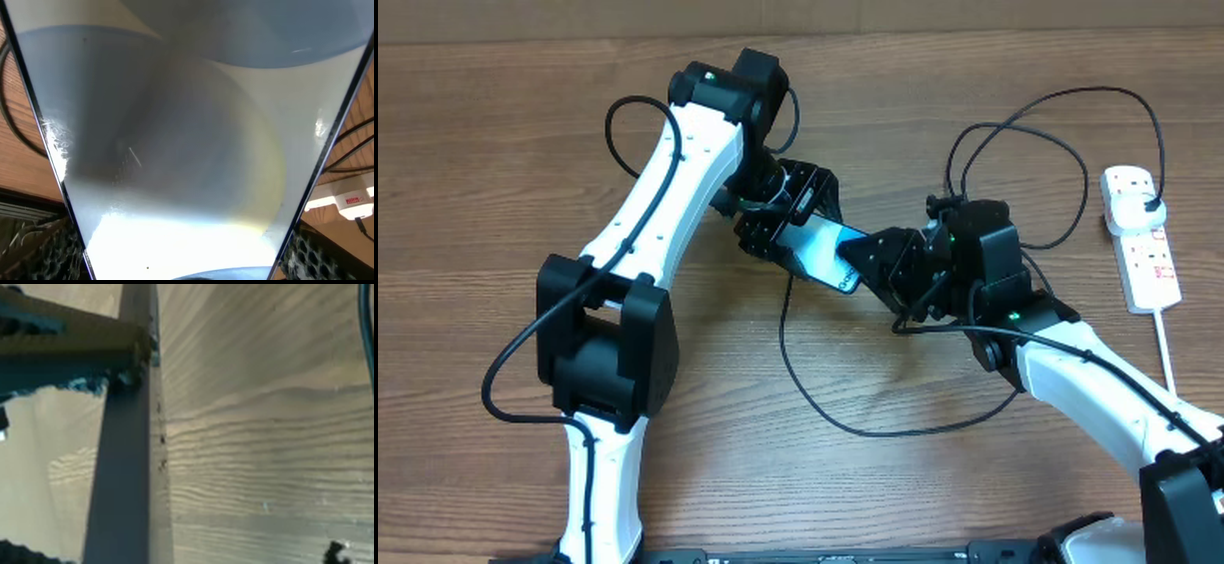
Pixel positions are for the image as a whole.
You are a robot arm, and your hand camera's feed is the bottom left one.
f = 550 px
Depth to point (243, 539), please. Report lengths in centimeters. about 35.0 centimeters
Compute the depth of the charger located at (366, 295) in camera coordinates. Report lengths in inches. about 8.3 inches
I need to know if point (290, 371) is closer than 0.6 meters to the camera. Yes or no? yes
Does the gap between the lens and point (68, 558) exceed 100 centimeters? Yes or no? no
